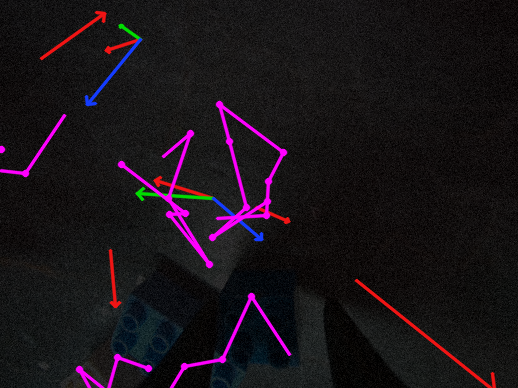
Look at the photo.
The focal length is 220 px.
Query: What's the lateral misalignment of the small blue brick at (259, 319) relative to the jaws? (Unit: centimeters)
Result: 0.4 left
